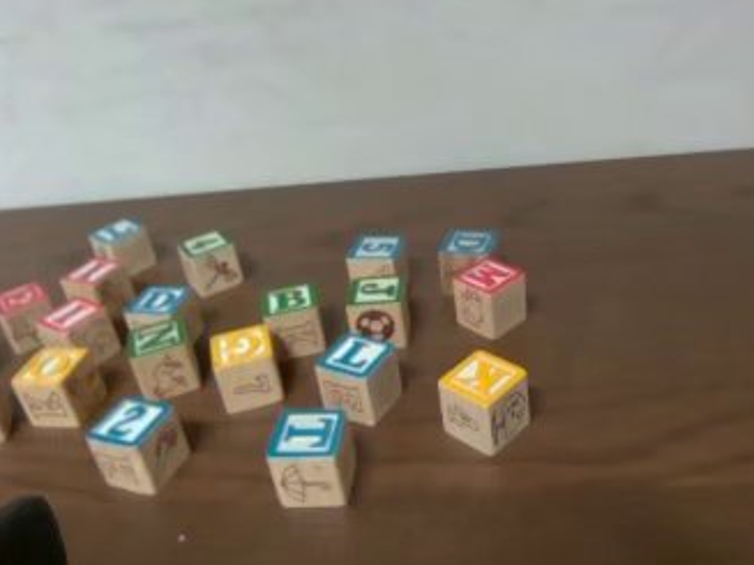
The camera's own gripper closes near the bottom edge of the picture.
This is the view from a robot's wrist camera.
Operator: Would the hand remain short of the blue-lettered cube at x=137, y=439 following a 0.39m forward move along its axis? Return a boolean.
Robot: False
Operator: Horizontal alignment with the blue-lettered cube at x=137, y=439 requires moving which way, left or right?
Robot: Easy: left.
